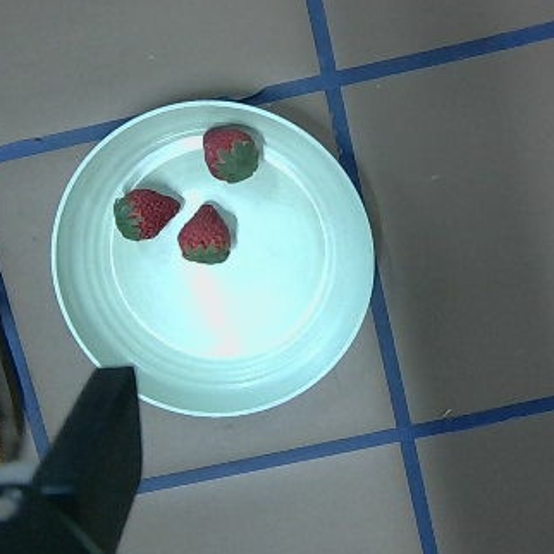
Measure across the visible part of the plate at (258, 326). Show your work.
Real size ≈ 19.7 cm
Opposite edges: (84, 160), (343, 355)
Size in pixels = √((343 - 84)² + (355 - 160)²) = 324 px
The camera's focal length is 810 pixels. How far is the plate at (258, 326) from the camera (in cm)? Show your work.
Depth = focal length · real size / size in pixels = 810 · 19.7 / 324 = 49.2 cm
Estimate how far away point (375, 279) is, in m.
0.514
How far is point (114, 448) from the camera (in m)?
0.128
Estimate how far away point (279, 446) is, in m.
0.531
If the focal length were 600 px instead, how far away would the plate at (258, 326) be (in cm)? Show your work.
Depth = focal length · real size / size in pixels = 600 · 19.7 / 324 = 36.5 cm
